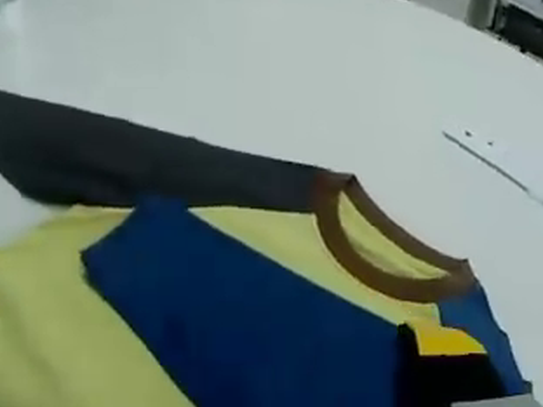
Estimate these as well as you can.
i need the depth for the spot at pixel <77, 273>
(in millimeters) 217 millimeters.
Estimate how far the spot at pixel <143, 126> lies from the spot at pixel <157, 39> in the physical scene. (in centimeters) 23.8 centimeters.
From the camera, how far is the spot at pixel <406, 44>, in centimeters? 58.0 centimeters.
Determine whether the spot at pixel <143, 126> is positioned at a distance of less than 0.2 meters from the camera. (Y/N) N.
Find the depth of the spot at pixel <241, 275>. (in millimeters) 237 millimeters.
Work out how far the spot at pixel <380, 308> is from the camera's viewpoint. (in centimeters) 23.0 centimeters.
